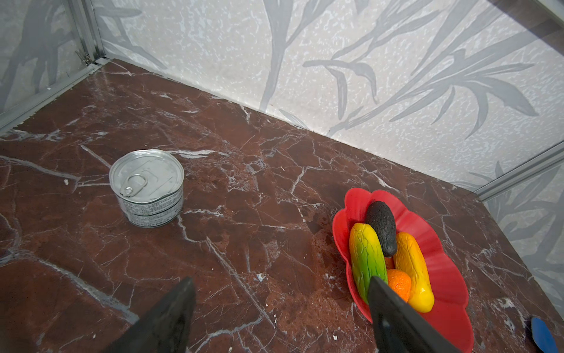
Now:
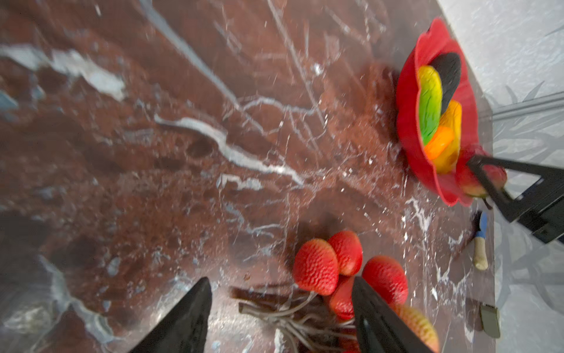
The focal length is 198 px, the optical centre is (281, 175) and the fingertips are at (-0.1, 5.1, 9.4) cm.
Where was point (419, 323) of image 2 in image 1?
out of view
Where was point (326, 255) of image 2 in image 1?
out of view
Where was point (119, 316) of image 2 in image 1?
out of view
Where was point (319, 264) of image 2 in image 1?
out of view
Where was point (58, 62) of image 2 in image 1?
out of view
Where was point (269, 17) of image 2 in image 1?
[215, 261]
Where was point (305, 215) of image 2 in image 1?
out of view
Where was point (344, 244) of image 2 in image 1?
out of view
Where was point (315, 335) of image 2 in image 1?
out of view
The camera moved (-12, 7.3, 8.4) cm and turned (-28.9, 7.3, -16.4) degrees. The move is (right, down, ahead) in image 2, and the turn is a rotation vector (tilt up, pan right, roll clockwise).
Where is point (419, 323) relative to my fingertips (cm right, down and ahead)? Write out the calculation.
Same point in image 1: out of view, so can't triangulate
Depth by eye ≈ 13.9 cm
Right of the camera ≈ 9.7 cm
Down from the camera ≈ 9.7 cm
Offset = (right, down, depth) - fingertips = (9.7, 9.7, 13.9) - (-0.1, 5.1, 9.4) = (9.8, 4.6, 4.5) cm
Between the fingers? no
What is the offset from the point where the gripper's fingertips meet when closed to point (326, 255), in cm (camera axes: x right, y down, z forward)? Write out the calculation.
Same point in image 1: out of view, so can't triangulate
Depth by eye ≈ 15.5 cm
Right of the camera ≈ 3.5 cm
Down from the camera ≈ 5.8 cm
Offset = (right, down, depth) - fingertips = (3.5, 5.8, 15.5) - (-0.1, 5.1, 9.4) = (3.6, 0.7, 6.1) cm
Between the fingers? no
